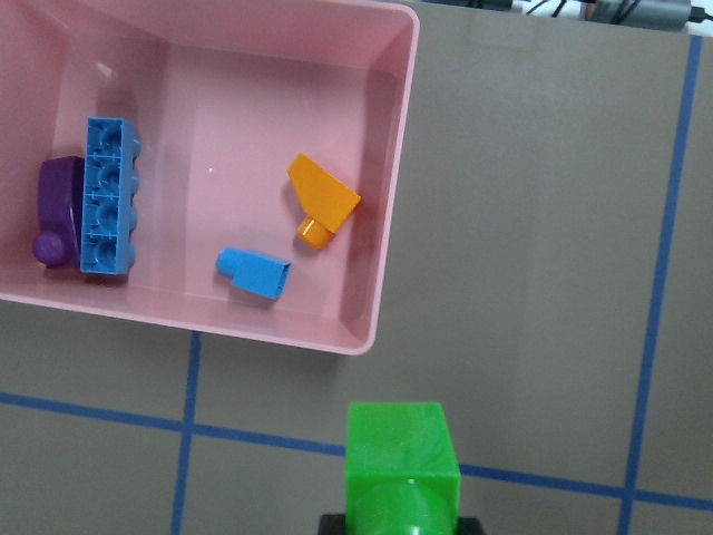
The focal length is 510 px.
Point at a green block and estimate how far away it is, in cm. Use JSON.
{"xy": [402, 465], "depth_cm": 13.9}
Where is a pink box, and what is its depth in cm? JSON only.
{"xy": [234, 86], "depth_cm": 46.0}
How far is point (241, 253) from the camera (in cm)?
43.6
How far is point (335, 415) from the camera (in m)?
0.459
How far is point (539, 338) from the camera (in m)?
0.450
